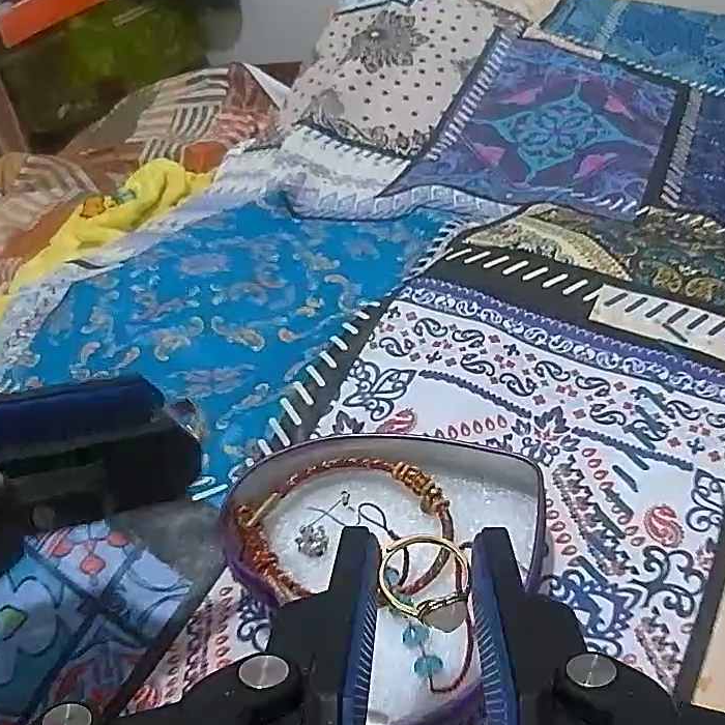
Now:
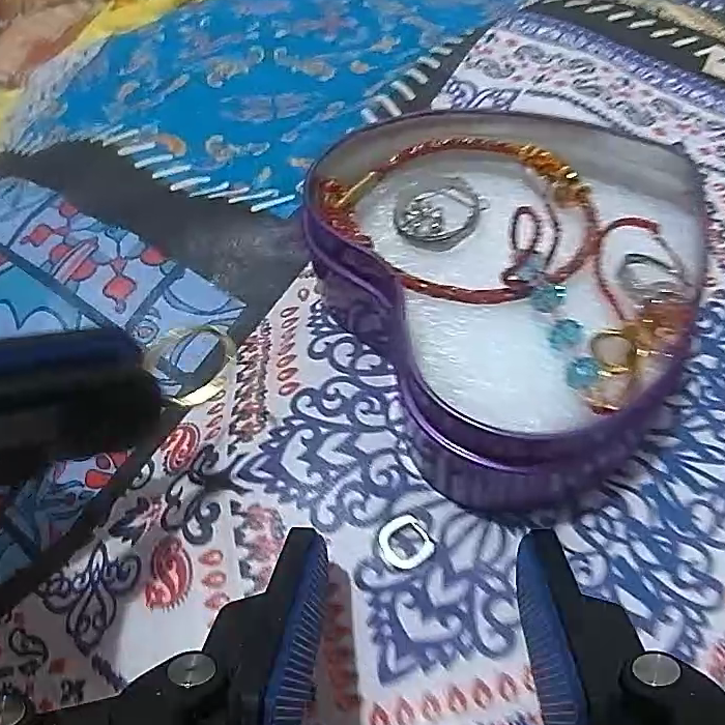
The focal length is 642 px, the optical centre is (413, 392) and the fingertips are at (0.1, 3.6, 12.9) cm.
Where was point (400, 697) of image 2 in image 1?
out of view
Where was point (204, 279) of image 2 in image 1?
[159, 560]
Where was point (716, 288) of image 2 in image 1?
[574, 556]
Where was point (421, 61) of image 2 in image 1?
[333, 340]
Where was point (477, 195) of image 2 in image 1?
[359, 510]
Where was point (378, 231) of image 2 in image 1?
[281, 545]
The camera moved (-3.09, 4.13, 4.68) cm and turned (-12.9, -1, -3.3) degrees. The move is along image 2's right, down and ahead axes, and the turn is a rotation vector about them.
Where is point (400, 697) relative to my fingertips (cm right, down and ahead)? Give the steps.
Same point in image 1: out of view, so can't triangulate
Depth: about 11.5 cm
Right of the camera: about -0.3 cm
Down from the camera: about 6.0 cm
Offset = (right, down, depth) - fingertips = (-0.3, 6.0, 11.5) - (0.1, 3.6, 12.9) = (-0.4, 2.4, -1.4) cm
Is that point where the fingertips would close? no
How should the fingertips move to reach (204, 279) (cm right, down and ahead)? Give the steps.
Same point in image 1: (159, 560)
Lens distortion: too large to triangulate
Depth: about 18.8 cm
Right of the camera: about -6.4 cm
Down from the camera: about -3.5 cm
Offset = (right, down, depth) - fingertips = (-6.4, -3.5, 18.8) - (0.1, 3.6, 12.9) = (-6.5, -7.1, 5.9) cm
Is that point where the fingertips would close? no
